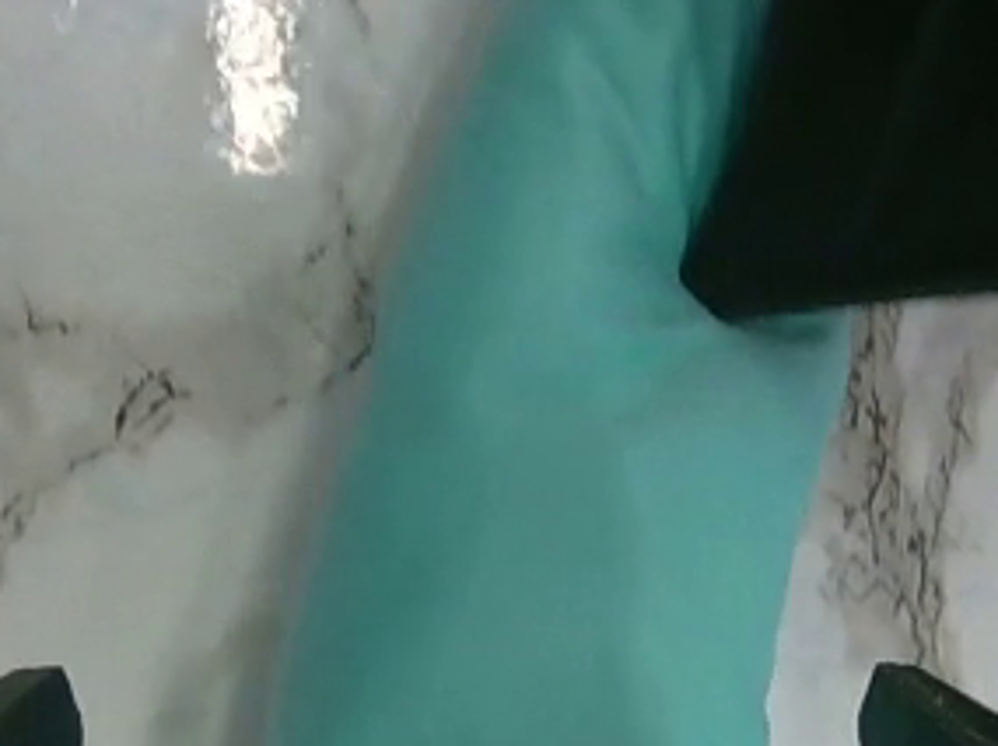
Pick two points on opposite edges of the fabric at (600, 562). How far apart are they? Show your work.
True span ≈ 7.1 cm
Edges: (336, 483), (775, 615)
Span in pixels = √((775 − 336)² + (615 − 483)²) = 458 px
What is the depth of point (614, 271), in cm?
21.3
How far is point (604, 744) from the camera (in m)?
0.20
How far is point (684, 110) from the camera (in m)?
0.21
